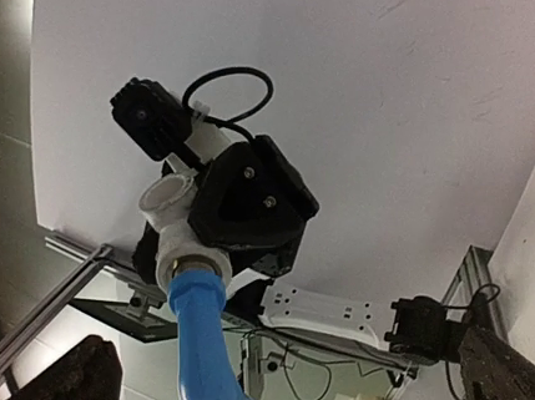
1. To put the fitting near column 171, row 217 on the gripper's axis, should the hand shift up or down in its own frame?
You'd move down.
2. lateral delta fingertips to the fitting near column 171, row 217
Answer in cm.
That's 6.3 cm left.
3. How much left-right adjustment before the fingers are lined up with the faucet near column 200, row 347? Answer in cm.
Approximately 3.3 cm left.
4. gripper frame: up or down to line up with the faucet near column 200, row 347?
The gripper should go down.
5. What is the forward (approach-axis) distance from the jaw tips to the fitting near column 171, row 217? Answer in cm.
I'd say 12.1 cm.
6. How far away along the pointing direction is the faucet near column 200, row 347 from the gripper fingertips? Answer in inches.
Around 1.3 in to go.
